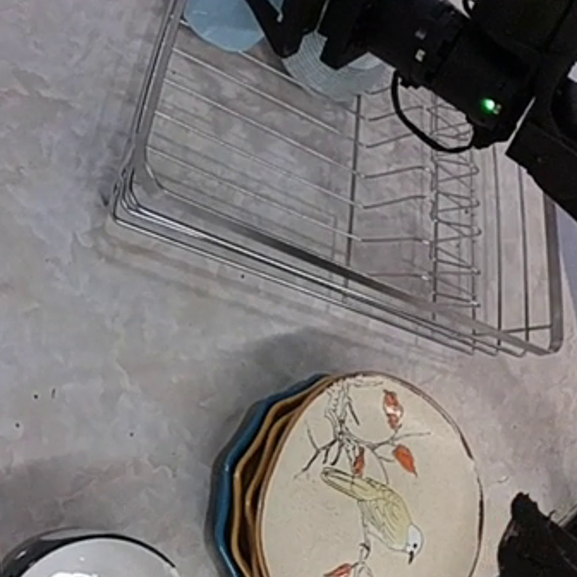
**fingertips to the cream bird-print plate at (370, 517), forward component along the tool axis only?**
~8 in

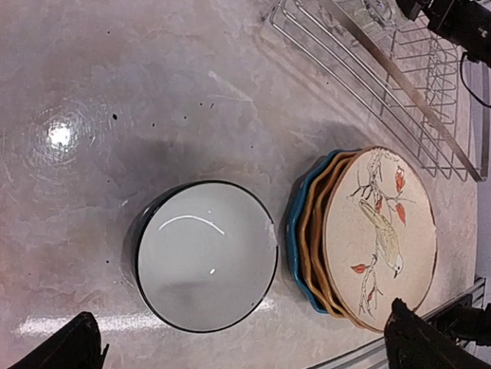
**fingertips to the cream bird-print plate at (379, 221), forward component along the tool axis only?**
~9 in

